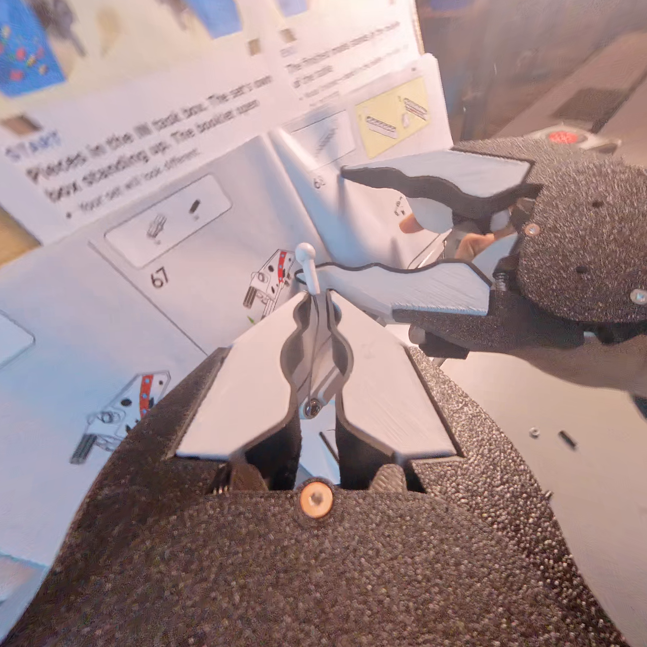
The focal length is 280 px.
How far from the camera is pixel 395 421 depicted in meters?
0.07

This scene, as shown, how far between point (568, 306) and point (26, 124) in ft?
0.66

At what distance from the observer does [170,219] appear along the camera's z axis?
0.12m

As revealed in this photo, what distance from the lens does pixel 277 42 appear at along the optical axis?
0.468 ft

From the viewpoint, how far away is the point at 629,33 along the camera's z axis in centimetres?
108.9

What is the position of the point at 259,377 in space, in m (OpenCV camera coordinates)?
(-0.019, 0.016, 0.084)

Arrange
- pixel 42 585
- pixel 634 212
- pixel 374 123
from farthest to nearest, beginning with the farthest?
pixel 374 123
pixel 634 212
pixel 42 585

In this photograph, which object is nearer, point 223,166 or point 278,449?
point 278,449

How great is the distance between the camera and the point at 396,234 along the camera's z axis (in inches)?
8.44

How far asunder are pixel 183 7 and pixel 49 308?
0.13 meters

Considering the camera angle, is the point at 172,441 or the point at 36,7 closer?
the point at 172,441

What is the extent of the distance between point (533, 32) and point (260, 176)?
11.916 ft

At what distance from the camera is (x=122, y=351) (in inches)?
4.47

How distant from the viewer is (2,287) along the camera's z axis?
0.300ft

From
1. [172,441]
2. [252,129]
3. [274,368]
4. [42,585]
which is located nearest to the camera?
[42,585]

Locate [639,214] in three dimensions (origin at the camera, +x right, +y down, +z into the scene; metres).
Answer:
(0.122, -0.042, 0.108)

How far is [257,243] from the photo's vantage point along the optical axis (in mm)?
143

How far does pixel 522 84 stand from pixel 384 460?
277.3 cm

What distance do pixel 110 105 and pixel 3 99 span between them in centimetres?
2.9

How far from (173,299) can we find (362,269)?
0.09 meters

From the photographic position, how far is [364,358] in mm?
92

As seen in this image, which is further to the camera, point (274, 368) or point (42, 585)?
point (274, 368)

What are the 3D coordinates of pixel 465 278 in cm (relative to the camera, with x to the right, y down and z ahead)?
(6.5, -2.1, 12.7)
